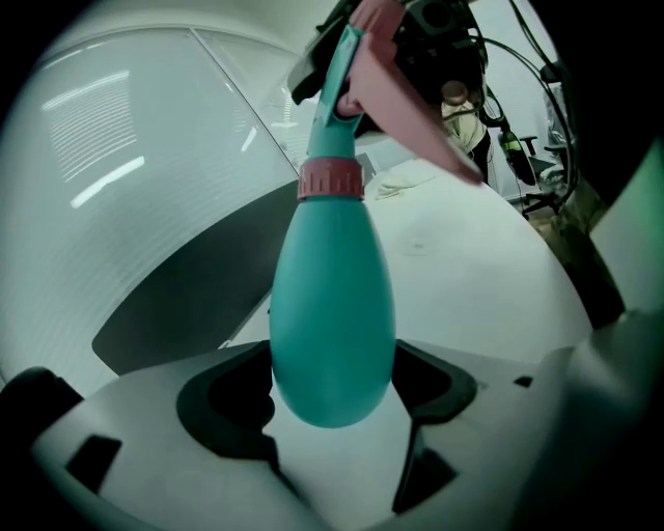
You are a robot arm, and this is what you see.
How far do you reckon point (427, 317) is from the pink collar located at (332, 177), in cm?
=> Close to 18cm.
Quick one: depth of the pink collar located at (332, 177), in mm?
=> 59mm or so.
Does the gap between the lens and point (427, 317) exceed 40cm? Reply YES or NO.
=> NO.
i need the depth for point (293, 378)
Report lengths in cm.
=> The depth is 6cm.
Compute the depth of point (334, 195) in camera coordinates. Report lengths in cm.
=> 6cm.
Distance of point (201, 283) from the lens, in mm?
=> It's 306mm away.
